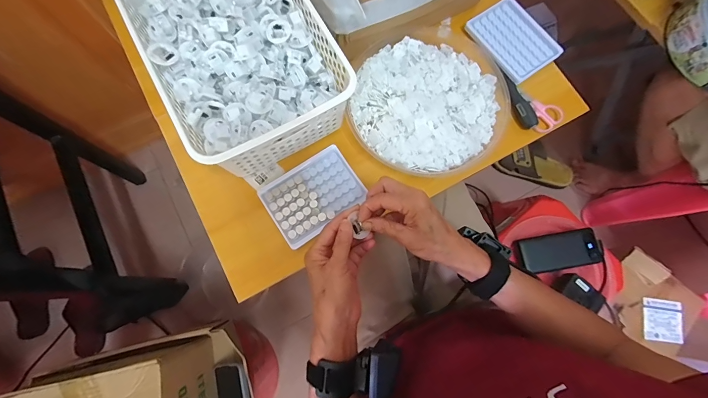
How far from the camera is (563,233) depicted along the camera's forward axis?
0.669 m

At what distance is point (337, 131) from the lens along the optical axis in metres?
0.481

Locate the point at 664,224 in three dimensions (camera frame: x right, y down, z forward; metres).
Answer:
(0.972, 0.080, 1.009)

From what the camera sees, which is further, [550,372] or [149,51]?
[149,51]

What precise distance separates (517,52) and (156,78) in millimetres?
517

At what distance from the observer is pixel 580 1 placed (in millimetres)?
1015

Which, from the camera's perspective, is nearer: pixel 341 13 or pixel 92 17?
pixel 341 13

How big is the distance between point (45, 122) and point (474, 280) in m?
0.849

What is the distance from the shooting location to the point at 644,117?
2.333ft

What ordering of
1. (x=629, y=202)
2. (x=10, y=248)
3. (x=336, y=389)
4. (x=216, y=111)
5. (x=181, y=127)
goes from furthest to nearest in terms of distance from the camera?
(x=629, y=202) > (x=10, y=248) > (x=216, y=111) > (x=181, y=127) > (x=336, y=389)

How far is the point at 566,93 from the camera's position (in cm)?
52.6

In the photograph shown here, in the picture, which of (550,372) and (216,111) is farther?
(216,111)

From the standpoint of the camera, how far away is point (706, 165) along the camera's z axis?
63.1 centimetres

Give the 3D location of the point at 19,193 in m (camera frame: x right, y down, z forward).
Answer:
(-0.931, -0.015, 0.897)

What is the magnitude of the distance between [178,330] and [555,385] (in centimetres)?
90.2

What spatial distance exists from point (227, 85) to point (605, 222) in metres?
1.058

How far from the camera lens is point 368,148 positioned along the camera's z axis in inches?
17.55

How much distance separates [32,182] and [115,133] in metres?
0.285

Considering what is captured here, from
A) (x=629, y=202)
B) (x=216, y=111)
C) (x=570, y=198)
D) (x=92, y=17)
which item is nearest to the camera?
(x=216, y=111)

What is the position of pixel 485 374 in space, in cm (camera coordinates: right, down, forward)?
(13.2, 17.6, 32.3)

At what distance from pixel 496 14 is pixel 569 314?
0.461m

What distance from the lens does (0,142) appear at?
884mm

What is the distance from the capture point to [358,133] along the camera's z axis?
46.1cm
